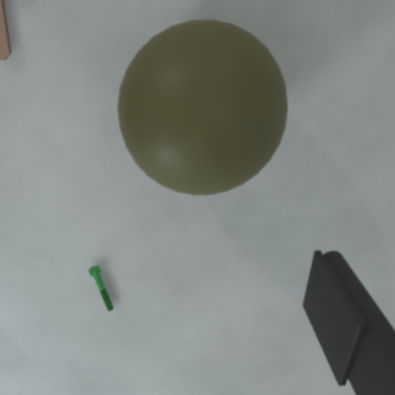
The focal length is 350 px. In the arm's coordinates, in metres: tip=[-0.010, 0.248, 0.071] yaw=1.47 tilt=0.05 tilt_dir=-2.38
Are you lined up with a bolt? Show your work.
Bolt: at (101, 287)
Going straight down, the gripper lands at: (158, 190)
Offset right in the image ≈ -0.034 m
Offset up in the image ≈ -0.059 m
Image right, in the arm's axes = (cos(yaw), sin(yaw)) = (cos(1.47), sin(1.47)) = (0.101, 0.995)
Image up, in the arm's axes = (-sin(yaw), cos(yaw)) = (-0.995, 0.101)
Move = offset right · image right + offset up · image up = -0.034 · (0.101, 0.995) + (-0.059) · (-0.995, 0.101) = (0.055, -0.040) m
New position = tip + move = (-0.010, 0.248) + (0.055, -0.040) = (0.045, 0.208) m
Length of the move = √(0.055² + (-0.040)²) = 0.068 m
Lined up (within 0.02 m)? 0.068 ≥ 0.02, so no
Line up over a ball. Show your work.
Ball: at (202, 107)
Going straight down, the gripper lands at: (158, 190)
Offset right in the image ≈ 0.019 m
Offset up in the image ≈ 0.054 m
Image right, in the arm's axes = (cos(yaw), sin(yaw)) = (cos(1.47), sin(1.47)) = (0.101, 0.995)
Image up, in the arm's axes = (-sin(yaw), cos(yaw)) = (-0.995, 0.101)
Move = offset right · image right + offset up · image up = 0.019 · (0.101, 0.995) + 0.054 · (-0.995, 0.101) = (-0.052, 0.024) m
New position = tip + move = (-0.010, 0.248) + (-0.052, 0.024) = (-0.062, 0.272) m
Length of the move = √((-0.052)² + 0.024²) = 0.057 m
Lined up to begin with (within 0.02 m)? 0.057 ≥ 0.02, so no
